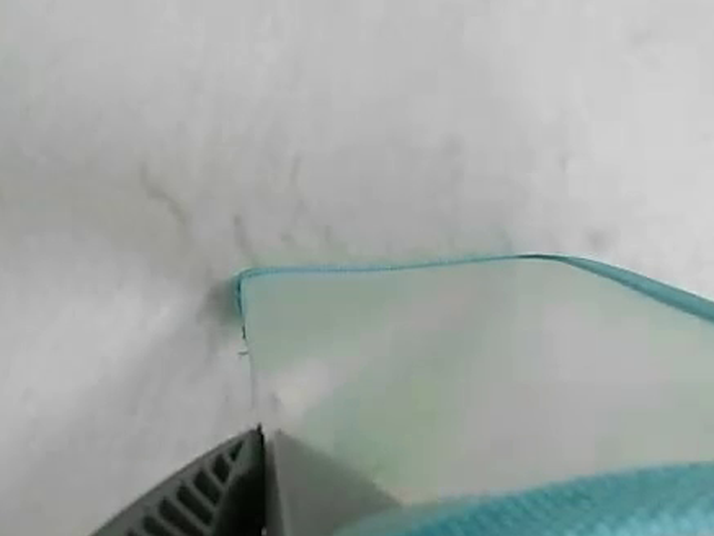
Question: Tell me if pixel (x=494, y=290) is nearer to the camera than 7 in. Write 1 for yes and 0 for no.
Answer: 0

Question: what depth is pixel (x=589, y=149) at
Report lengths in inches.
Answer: Approx. 11.4 in

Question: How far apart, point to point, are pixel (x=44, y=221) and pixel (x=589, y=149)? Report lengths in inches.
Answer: Approx. 8.2 in

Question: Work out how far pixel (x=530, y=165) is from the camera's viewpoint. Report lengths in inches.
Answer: Approx. 11.3 in

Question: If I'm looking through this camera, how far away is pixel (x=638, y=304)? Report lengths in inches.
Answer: Approx. 10.4 in

